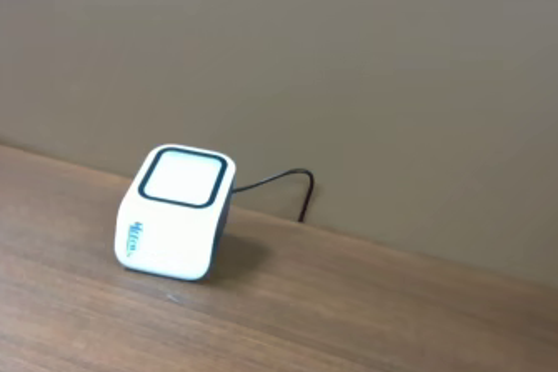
the white barcode scanner at pixel <177, 199> real width: 9.4 cm
viewer distance to the white barcode scanner at pixel <177, 199>: 49.6 cm
